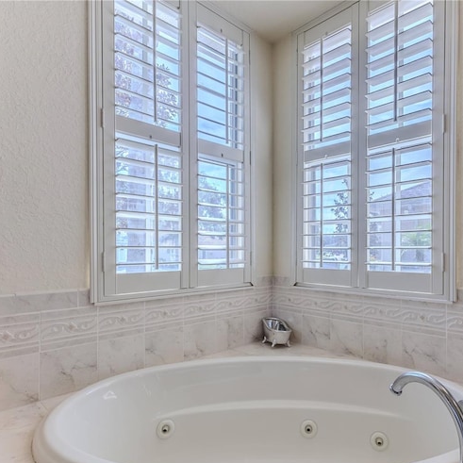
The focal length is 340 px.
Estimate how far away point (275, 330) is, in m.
2.258
